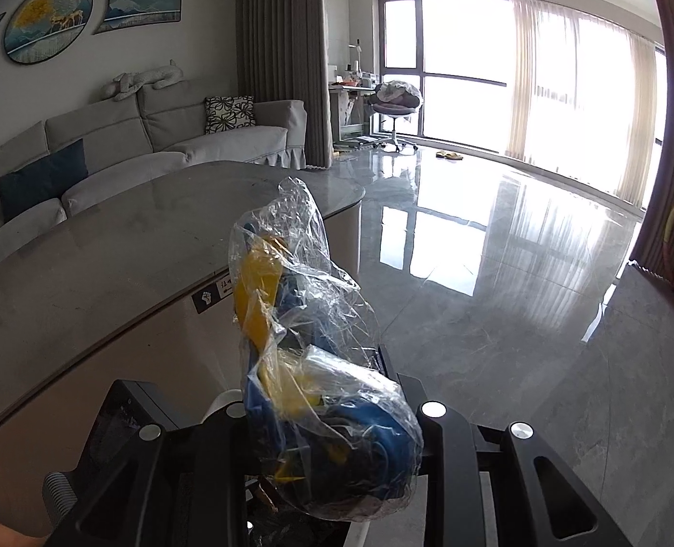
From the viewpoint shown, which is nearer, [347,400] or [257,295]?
[347,400]

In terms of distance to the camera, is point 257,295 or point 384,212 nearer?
point 257,295

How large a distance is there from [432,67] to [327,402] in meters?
4.003

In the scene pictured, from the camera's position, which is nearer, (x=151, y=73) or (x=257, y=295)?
(x=257, y=295)

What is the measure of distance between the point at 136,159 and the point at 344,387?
5.712 ft

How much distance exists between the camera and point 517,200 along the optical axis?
178.8cm

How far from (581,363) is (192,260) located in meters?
0.972

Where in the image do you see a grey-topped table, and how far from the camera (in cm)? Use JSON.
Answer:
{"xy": [121, 256], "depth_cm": 34.2}

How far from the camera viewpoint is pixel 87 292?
27.1 centimetres

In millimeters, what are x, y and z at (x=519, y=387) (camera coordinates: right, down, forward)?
(454, 277, 594)

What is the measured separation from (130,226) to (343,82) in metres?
2.996

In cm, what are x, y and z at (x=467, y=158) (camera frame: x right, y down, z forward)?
(145.8, -130.8, 292.9)

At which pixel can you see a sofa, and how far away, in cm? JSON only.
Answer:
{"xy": [145, 131], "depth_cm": 154.2}

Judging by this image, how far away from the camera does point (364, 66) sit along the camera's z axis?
10.421ft

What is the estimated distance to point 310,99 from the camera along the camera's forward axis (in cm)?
195.6

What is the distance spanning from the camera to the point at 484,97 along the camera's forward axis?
2.709 m

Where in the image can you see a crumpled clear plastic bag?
(318, 352)

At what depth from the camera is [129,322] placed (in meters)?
0.235

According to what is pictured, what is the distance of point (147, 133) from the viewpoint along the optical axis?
155.3 cm

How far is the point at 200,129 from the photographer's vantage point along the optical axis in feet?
5.904
